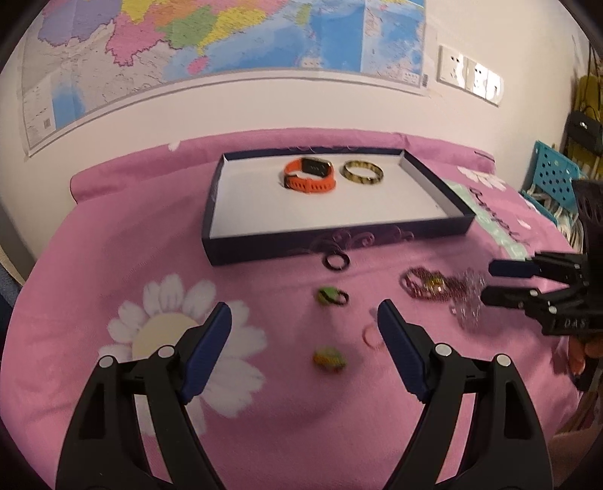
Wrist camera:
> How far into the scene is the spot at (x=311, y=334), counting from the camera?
It's 0.151 m away.
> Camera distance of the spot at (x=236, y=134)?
Roughly 0.350 m from the viewpoint.
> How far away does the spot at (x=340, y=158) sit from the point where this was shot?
It's about 0.336 m away.
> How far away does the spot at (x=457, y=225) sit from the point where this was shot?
Roughly 0.223 m.
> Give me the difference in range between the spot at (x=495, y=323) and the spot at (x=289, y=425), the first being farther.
The spot at (x=495, y=323) sits 0.044 m further back.
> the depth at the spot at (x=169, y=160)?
Close to 0.331 m.
